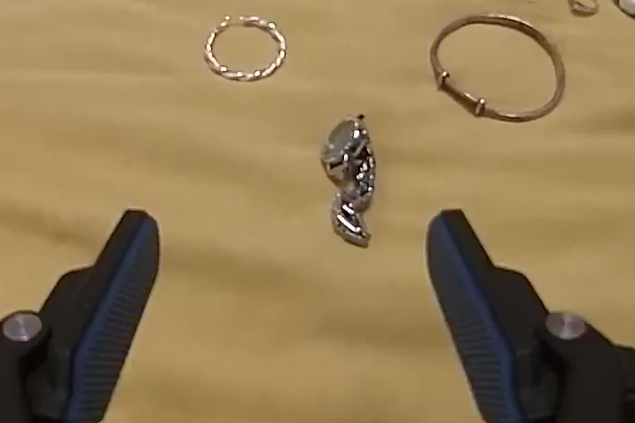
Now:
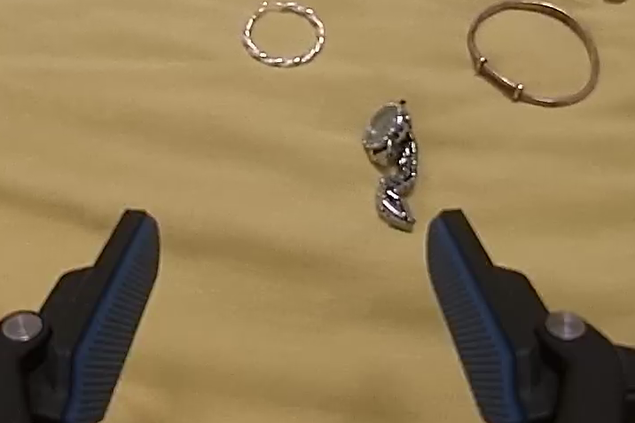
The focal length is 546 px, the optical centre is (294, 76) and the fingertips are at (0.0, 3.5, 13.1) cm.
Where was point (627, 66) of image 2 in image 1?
[595, 80]
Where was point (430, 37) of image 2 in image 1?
[394, 52]
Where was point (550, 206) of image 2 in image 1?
[511, 222]
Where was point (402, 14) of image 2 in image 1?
[365, 29]
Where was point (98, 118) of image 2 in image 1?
[70, 131]
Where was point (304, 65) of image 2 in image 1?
[265, 79]
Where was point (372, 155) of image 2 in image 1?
[330, 170]
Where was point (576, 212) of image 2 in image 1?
[538, 228]
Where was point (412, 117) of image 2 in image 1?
[370, 132]
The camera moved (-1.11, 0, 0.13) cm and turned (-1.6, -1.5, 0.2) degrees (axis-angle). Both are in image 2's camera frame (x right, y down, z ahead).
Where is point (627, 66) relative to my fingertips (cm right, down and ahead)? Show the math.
In image 1: (595, 80)
Lens distortion: too large to triangulate
Depth by eye ~ 23.6 cm
Right of the camera ~ 16.6 cm
Down from the camera ~ -0.5 cm
From the fingertips = (right, down, depth) - fingertips = (16.6, -0.5, 23.6) - (0.0, 3.5, 13.1) = (16.6, -4.0, 10.5) cm
Is that point where the fingertips would close? no
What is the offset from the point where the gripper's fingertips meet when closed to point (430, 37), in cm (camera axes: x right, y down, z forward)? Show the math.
In image 1: (394, 52)
Lens distortion: too large to triangulate
Depth by eye ~ 26.1 cm
Right of the camera = (x - centre x) * depth / focal length = (430 - 294) * 26.1 / 546 = 6.5 cm
Down from the camera = (y - centre y) * depth / focal length = (37 - 76) * 26.1 / 546 = -1.9 cm
From the fingertips = (right, down, depth) - fingertips = (6.5, -1.9, 26.1) - (0.0, 3.5, 13.1) = (6.5, -5.4, 13.0) cm
Is that point where the fingertips would close? no
